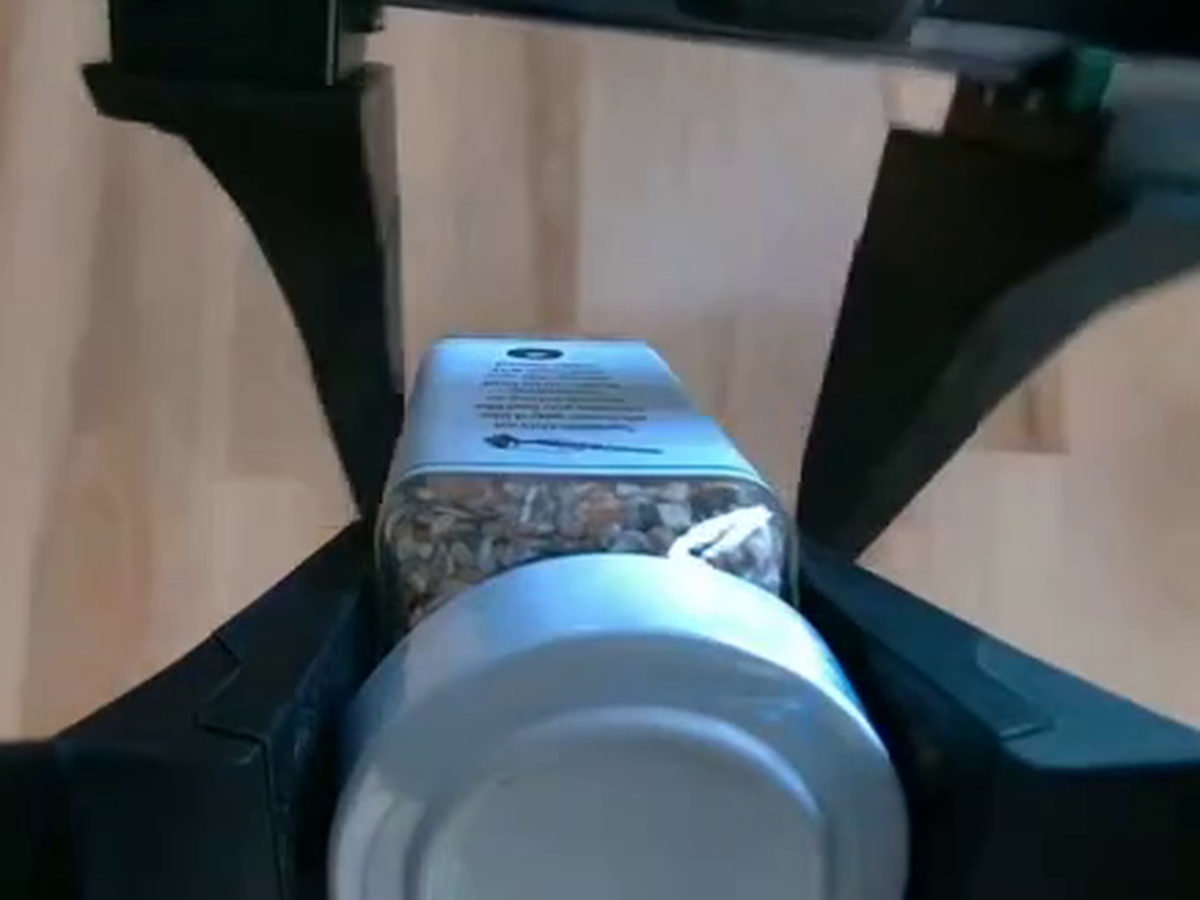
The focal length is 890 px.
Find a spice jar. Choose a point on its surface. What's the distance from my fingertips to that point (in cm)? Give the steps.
Where the fingertips would meet: pixel (573, 558), depth ≈ 10.9 cm
Spice jar: pixel (565, 461), depth ≈ 8.9 cm
Forward = object depth − fingertip depth = 8.9 − 10.9 = -2.0 cm
Right of the fingertips ≈ -0.3 cm
Down from the fingertips ≈ -1.3 cm
Total distance = √(forward² + right² + down²) = √((-2.0)² + (-0.3)² + (-1.3)²) = 2.4 cm
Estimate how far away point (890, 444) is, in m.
0.13
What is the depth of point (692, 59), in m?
0.24
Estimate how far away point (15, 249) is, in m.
0.22
